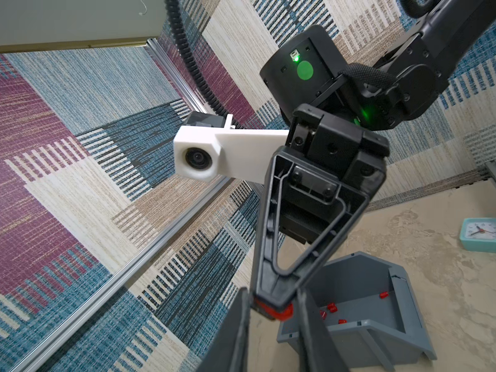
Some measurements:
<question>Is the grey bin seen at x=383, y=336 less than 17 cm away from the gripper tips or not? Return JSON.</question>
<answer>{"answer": false}</answer>
